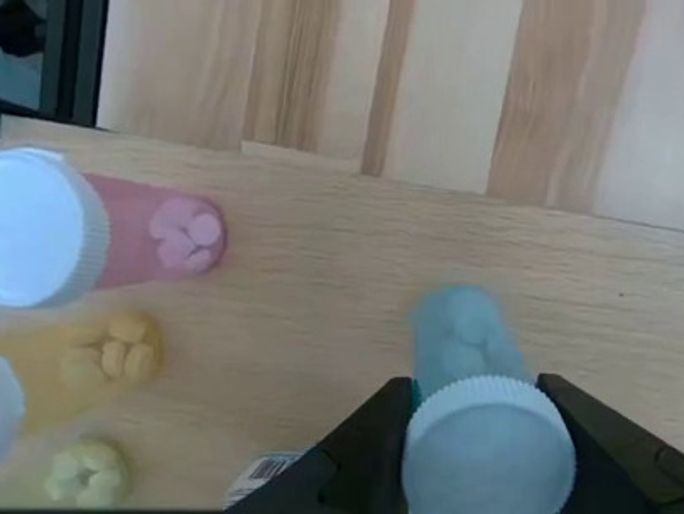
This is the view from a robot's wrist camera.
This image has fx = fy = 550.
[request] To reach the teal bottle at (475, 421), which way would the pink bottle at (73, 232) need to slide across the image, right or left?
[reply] right
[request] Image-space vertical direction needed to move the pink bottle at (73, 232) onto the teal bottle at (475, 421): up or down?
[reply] down
